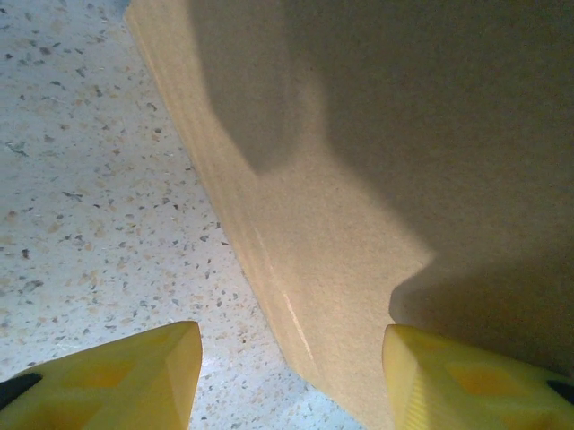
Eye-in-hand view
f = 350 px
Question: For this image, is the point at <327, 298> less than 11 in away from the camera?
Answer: yes

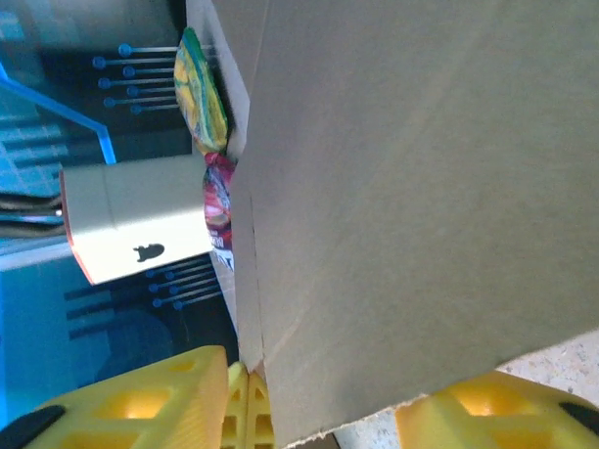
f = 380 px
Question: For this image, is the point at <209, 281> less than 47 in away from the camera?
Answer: yes

